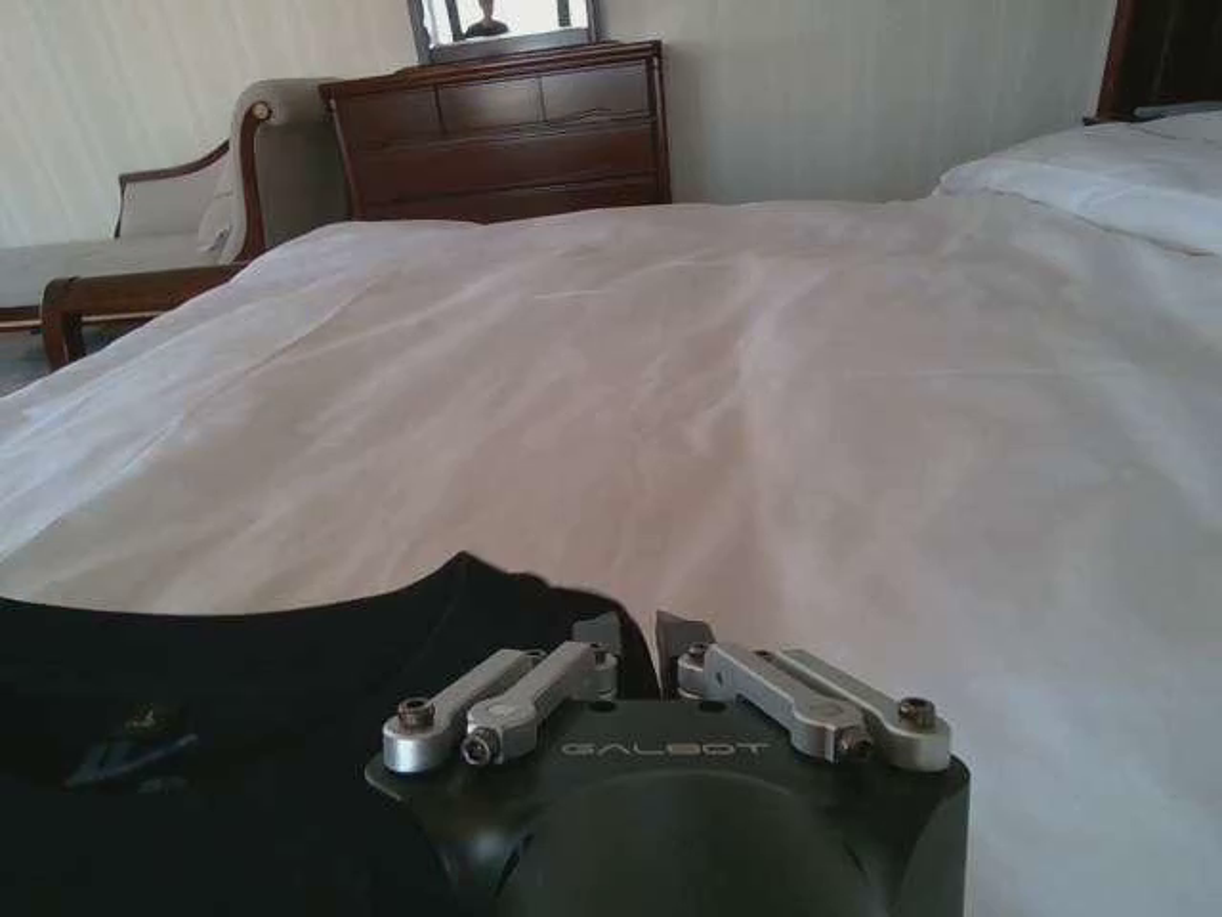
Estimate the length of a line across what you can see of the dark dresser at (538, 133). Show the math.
Real span ~ 110.3 cm
Edges: (343, 154), (662, 120)
Span in the image = sqrt((662 - 343)**2 + (154 - 120)**2) = 321 px
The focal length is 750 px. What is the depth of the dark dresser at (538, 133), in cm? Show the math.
Distance = focal length * real span / span in the image = 750 * 110.3 / 321 = 257.7 cm
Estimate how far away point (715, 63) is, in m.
2.755
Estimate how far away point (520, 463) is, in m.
0.422
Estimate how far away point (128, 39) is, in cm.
292.0
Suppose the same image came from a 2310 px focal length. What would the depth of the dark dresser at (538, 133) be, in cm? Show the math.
Distance = focal length * real span / span in the image = 2310 * 110.3 / 321 = 793.7 cm
